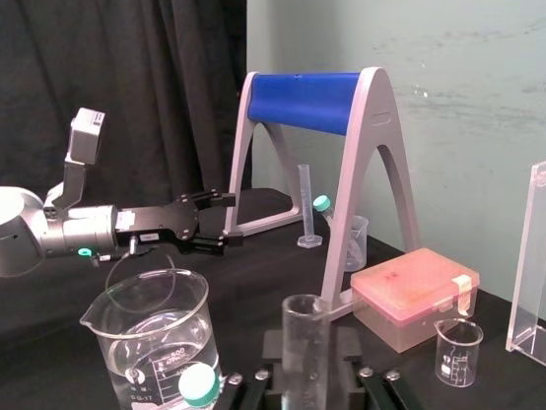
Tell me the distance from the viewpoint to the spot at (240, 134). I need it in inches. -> Roughly 25.2 inches
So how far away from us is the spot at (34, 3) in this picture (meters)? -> Roughly 1.074 meters
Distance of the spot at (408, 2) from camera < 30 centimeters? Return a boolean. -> False
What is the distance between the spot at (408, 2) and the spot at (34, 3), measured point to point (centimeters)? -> Roughly 97.9 centimeters
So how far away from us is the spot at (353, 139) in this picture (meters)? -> Roughly 0.403 meters
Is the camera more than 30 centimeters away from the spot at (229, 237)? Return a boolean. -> True
